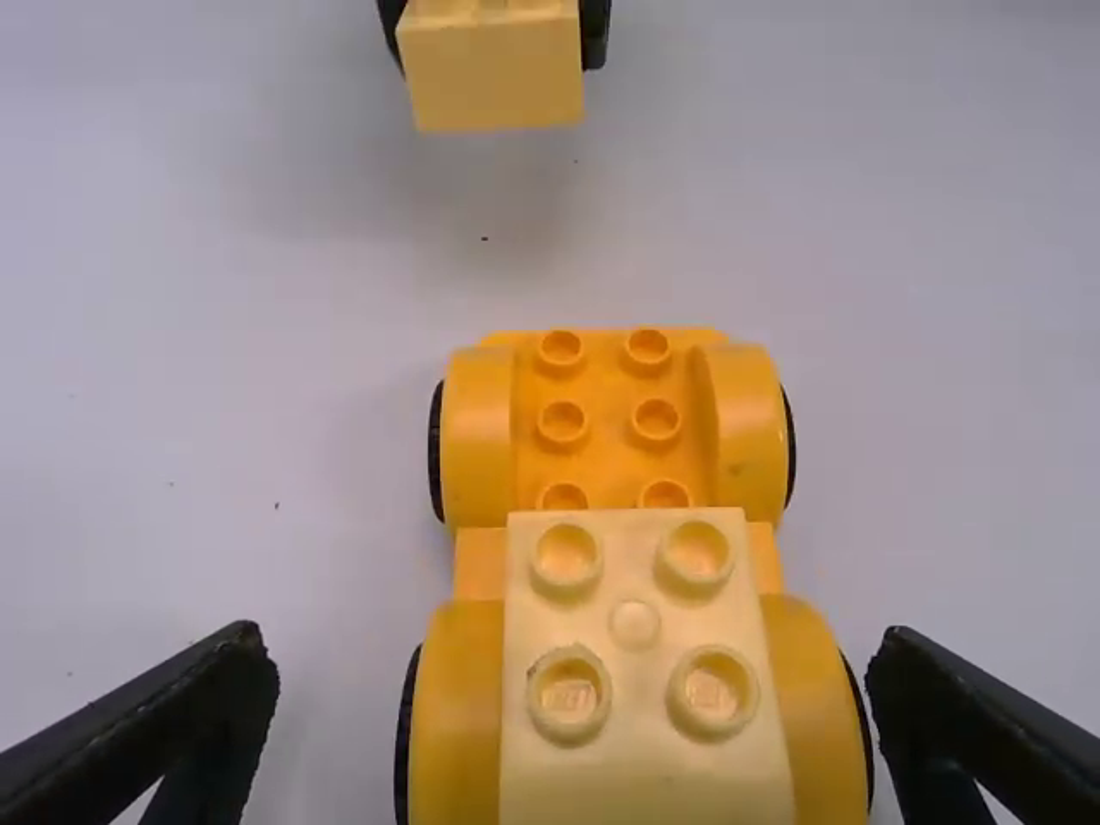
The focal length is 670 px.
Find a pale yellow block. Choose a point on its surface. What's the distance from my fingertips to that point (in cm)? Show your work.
Where the fingertips would meet: at (568, 662), depth ≈ 9.5 cm
Pale yellow block: at (640, 712), depth ≈ 7.4 cm
Ahead = object depth - fingertip depth = 7.4 - 9.5 = -2.1 cm
Right of the fingertips ≈ 0.8 cm
Down from the fingertips ≈ -0.2 cm
Straight-line distance = sqrt(ahead^2 + right^2 + down^2) = sqrt((-2.1)^2 + 0.8^2 + (-0.2)^2) = 2.3 cm
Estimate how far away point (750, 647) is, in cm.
7.9
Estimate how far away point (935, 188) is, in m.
0.185
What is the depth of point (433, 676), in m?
0.082
